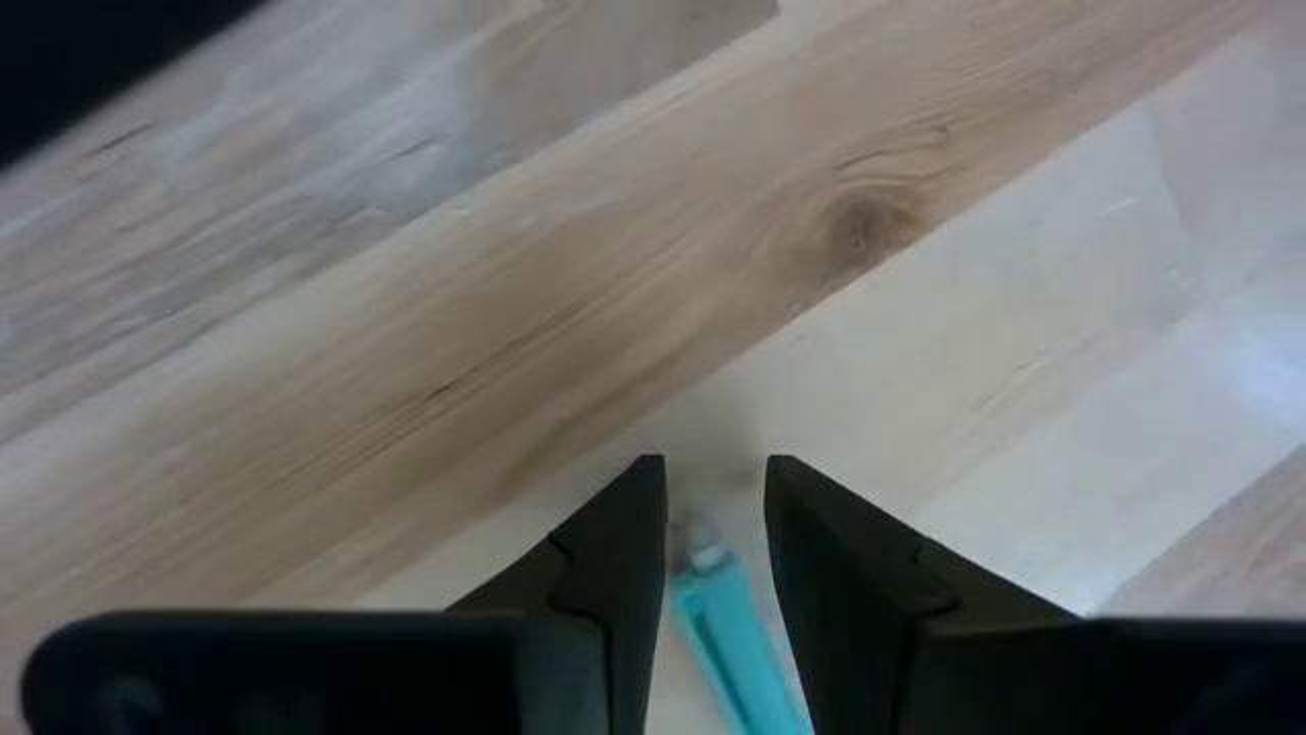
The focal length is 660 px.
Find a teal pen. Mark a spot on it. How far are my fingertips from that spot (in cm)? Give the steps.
Where the fingertips would meet: at (718, 489), depth: about 11.0 cm
Teal pen: at (723, 629), depth: about 10.9 cm
Ahead = object depth - fingertip depth = 10.9 - 11.0 = -0.1 cm
Right of the fingertips: about 0.1 cm
Down from the fingertips: about 2.3 cm
Distance = sqrt(ahead^2 + right^2 + down^2) = sqrt((-0.1)^2 + 0.1^2 + 2.3^2) = 2.3 cm
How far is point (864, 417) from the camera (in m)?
0.114
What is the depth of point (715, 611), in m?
0.108
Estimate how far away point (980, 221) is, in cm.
11.4
